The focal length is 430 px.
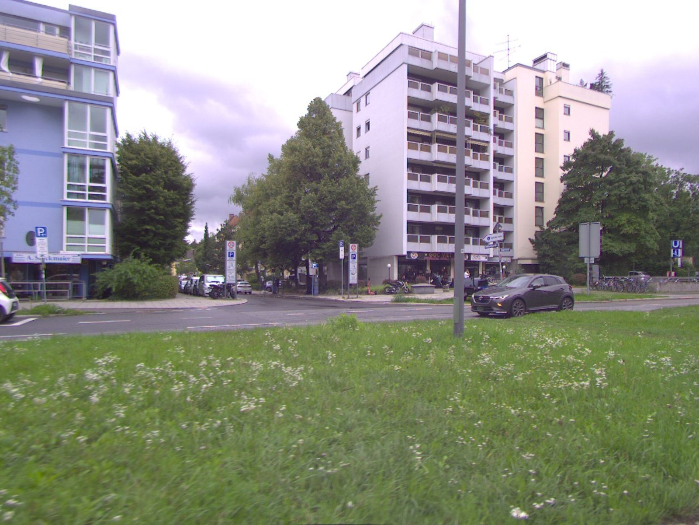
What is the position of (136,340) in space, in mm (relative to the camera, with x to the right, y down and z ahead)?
(-3686, 1288, 7393)

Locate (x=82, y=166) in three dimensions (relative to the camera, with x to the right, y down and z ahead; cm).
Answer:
(-1461, -505, 2342)

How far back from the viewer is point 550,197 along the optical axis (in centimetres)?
5086

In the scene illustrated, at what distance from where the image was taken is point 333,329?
8.50m

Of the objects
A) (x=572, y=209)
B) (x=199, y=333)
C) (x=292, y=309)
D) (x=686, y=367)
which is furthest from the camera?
(x=572, y=209)

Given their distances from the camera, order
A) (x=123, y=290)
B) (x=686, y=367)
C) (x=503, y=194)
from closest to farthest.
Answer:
1. (x=686, y=367)
2. (x=123, y=290)
3. (x=503, y=194)

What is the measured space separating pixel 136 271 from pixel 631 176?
138ft

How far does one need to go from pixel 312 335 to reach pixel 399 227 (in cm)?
3306

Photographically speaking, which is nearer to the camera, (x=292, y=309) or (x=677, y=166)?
(x=292, y=309)

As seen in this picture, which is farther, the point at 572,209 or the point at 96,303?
the point at 572,209

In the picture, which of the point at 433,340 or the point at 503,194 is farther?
the point at 503,194

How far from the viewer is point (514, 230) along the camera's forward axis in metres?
50.0

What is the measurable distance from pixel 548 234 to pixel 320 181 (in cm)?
2462

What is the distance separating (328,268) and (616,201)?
104ft

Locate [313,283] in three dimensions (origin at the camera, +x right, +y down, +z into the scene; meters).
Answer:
(-2.91, 1.67, 34.84)

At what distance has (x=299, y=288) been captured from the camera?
1786 inches

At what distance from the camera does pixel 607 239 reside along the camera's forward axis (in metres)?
40.5

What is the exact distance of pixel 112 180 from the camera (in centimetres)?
2848

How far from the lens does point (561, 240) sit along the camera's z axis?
4363 centimetres

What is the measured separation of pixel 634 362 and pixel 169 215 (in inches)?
1038

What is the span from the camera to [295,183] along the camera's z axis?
38.7 meters

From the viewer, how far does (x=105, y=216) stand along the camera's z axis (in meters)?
24.0

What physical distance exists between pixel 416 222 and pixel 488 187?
8.84m
